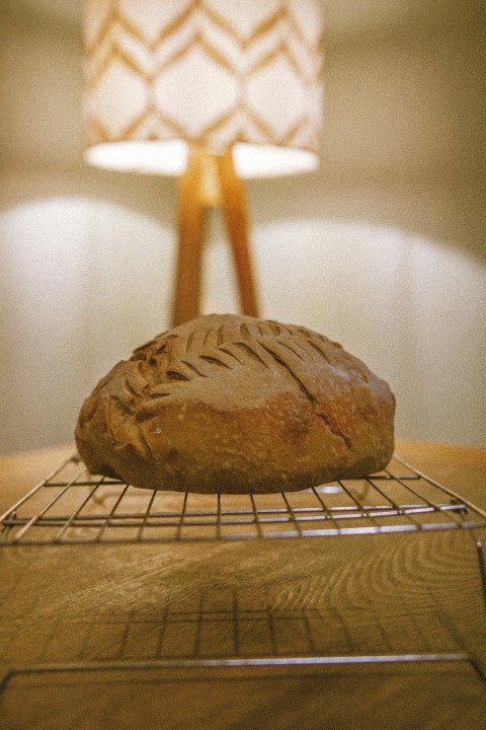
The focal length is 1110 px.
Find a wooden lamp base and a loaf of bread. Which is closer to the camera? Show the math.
Wooden lamp base: pixel (190, 226), depth ≈ 121.2 cm
Loaf of bread: pixel (237, 412), depth ≈ 76.8 cm
Comparison: 76.8 < 121.2
Answer: loaf of bread
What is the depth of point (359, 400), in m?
0.815
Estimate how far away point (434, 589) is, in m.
0.795
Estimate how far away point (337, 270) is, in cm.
150.4
